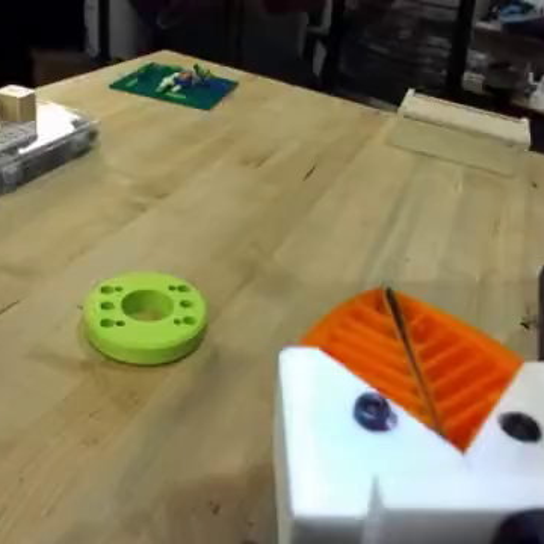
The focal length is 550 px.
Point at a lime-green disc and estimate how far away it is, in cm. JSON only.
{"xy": [145, 312], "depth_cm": 41.9}
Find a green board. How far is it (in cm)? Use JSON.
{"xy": [200, 97], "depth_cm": 86.1}
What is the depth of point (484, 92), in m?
1.560
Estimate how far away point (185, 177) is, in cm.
63.0
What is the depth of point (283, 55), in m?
1.840
